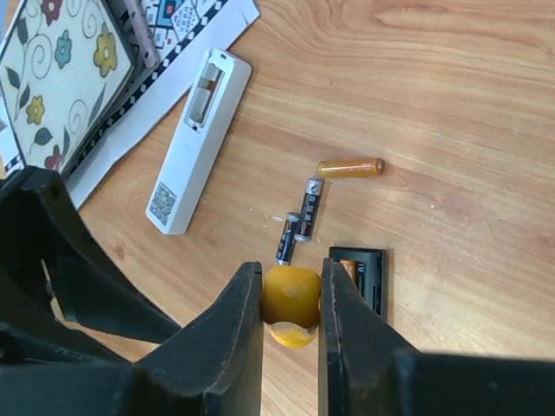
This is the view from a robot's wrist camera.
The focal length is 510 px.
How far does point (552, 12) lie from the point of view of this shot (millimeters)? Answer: Around 250 millimeters
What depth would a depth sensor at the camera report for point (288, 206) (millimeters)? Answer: Around 356 millimeters
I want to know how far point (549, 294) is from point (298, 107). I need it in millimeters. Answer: Around 195 millimeters
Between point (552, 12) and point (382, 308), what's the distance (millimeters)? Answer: Around 182 millimeters
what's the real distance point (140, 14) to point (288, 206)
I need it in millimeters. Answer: Around 241 millimeters
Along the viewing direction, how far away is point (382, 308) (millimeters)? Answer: Around 301 millimeters
